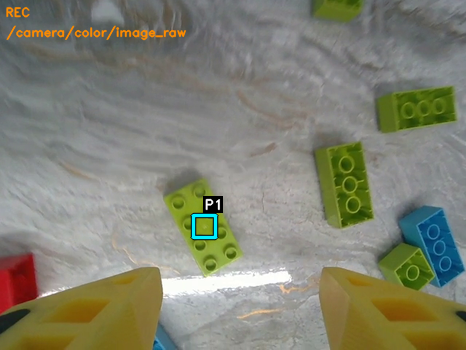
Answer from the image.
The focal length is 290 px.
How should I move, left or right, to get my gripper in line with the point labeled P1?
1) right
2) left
2) left
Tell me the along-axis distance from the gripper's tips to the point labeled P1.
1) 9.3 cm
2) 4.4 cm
1) 9.3 cm
